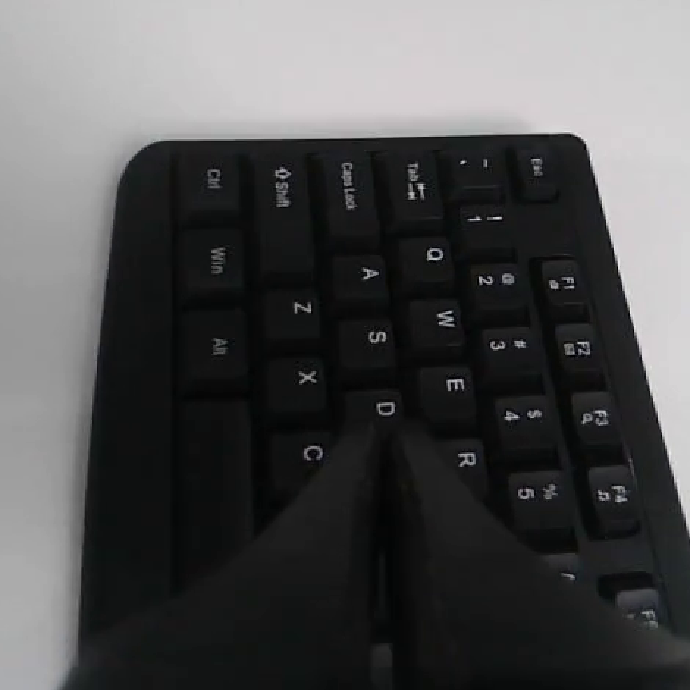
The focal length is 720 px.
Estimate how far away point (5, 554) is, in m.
0.173
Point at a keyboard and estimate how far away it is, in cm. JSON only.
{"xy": [303, 289], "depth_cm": 19.0}
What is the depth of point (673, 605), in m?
0.173
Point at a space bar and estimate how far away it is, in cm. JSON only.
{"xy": [215, 454], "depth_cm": 17.2}
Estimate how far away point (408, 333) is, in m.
0.189
